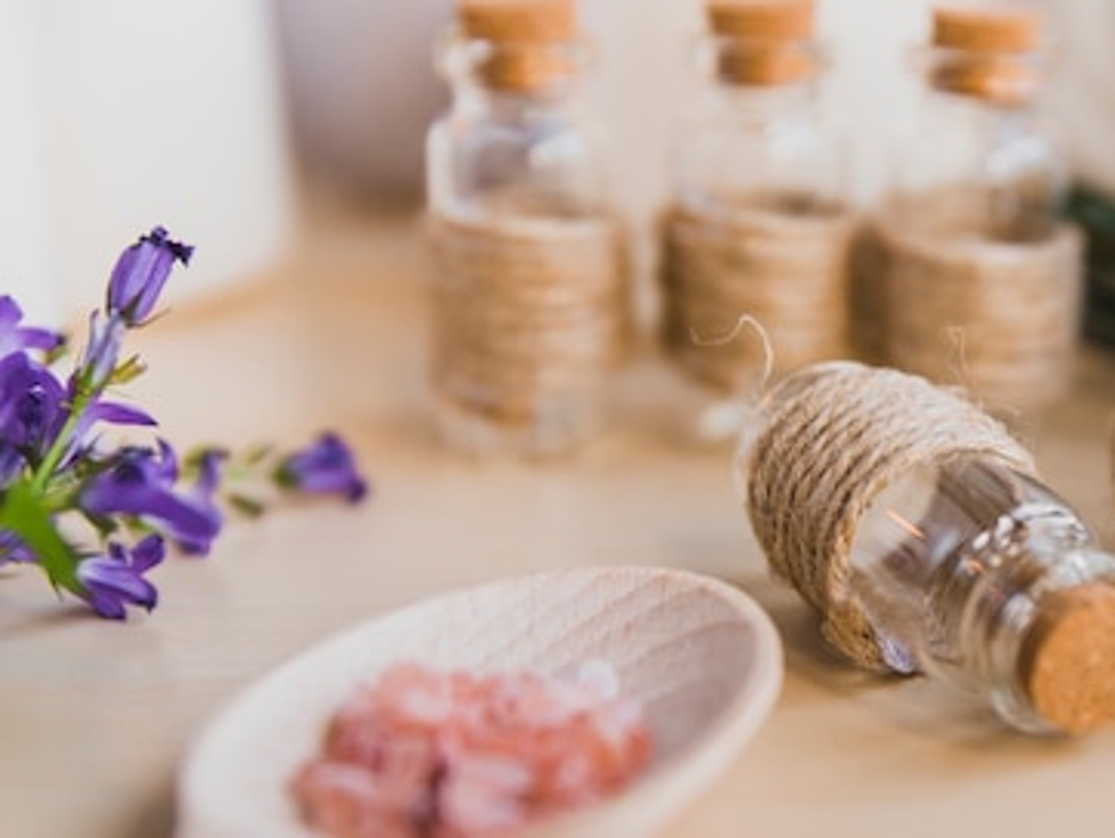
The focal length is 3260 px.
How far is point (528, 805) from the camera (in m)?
0.302
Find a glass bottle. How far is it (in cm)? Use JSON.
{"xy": [944, 549], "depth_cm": 33.8}
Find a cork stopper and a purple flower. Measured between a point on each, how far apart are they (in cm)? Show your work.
Cork stopper: pixel (1088, 657), depth ≈ 32.5 cm
Purple flower: pixel (158, 497), depth ≈ 33.8 cm
Difference across the image ≈ 9.7 cm
Depth difference = 33.8 − 32.5 = 1.3 cm
Distance = √(difference across the image² + depth difference²) = √(9.7² + 1.3²) = 9.8 cm
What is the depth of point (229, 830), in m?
0.287
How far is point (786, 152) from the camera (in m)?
0.441
